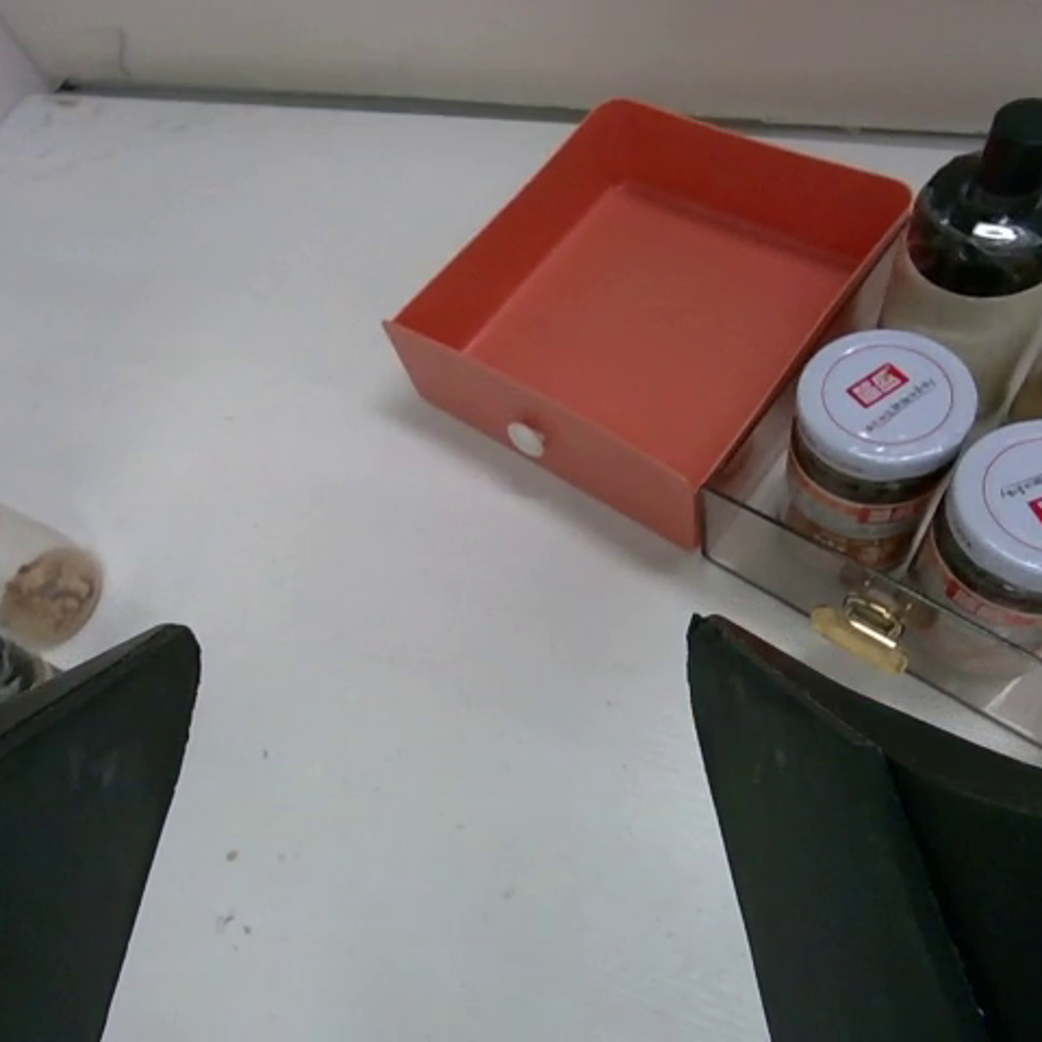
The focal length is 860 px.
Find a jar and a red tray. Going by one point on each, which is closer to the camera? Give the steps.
Jar: at (884, 400), depth ≈ 31.2 cm
Red tray: at (632, 309), depth ≈ 47.9 cm
Compare the depths: 31.2 < 47.9
Answer: jar
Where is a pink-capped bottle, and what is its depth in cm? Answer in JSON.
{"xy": [11, 569], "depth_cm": 42.4}
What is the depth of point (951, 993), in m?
0.07
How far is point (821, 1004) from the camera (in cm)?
9.3
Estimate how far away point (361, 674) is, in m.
0.42
